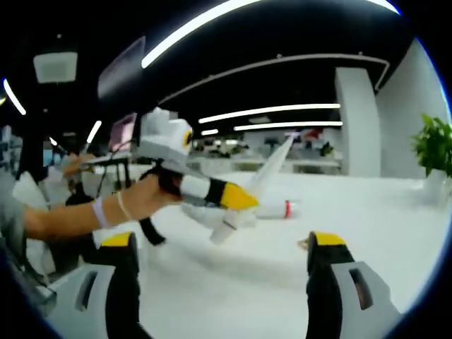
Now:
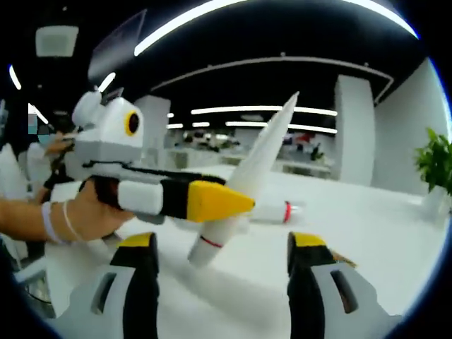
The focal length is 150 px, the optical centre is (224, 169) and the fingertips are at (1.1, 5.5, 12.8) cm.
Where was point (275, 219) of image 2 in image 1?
[278, 216]
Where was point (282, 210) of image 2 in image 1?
[283, 208]
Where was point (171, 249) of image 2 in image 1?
[191, 239]
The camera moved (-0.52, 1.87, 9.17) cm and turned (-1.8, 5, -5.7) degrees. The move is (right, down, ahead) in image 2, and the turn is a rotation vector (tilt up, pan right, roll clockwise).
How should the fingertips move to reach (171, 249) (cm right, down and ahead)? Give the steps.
Same point in image 1: (191, 239)
Lens distortion: too large to triangulate
Estimated depth: about 17.0 cm
Right of the camera: about -7.0 cm
Down from the camera: about 10.6 cm
Offset = (right, down, depth) - fingertips = (-7.0, 10.6, 17.0) - (1.1, 5.5, 12.8) = (-8.1, 5.1, 4.2) cm
Between the fingers? no
